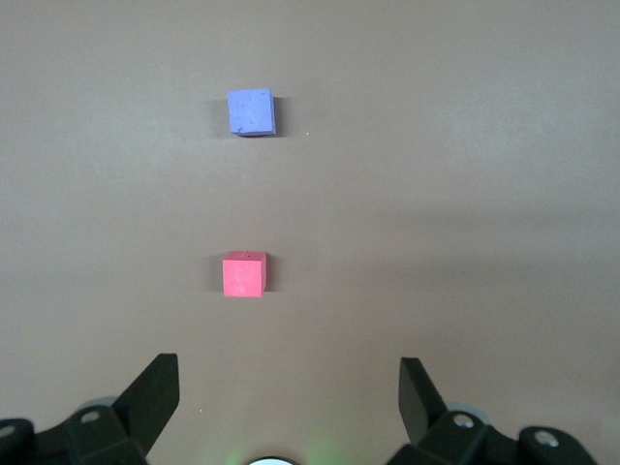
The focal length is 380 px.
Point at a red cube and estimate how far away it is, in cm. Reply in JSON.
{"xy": [245, 275], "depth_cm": 58.4}
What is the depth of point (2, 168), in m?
0.61
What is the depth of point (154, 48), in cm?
57.6
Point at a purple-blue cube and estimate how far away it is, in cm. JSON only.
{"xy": [251, 111], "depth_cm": 53.6}
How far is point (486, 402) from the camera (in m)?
0.69
